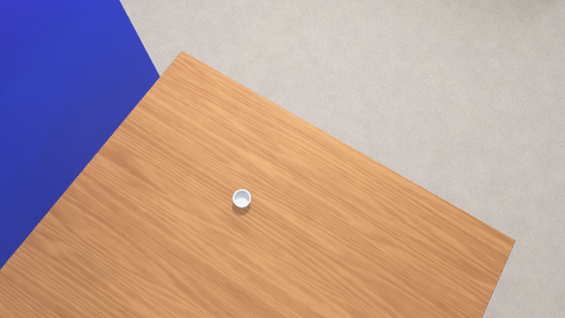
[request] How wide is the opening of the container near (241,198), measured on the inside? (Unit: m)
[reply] 0.03 m
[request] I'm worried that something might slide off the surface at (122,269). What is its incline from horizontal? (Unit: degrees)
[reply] 0 deg
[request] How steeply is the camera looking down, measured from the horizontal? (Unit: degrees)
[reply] 71 deg
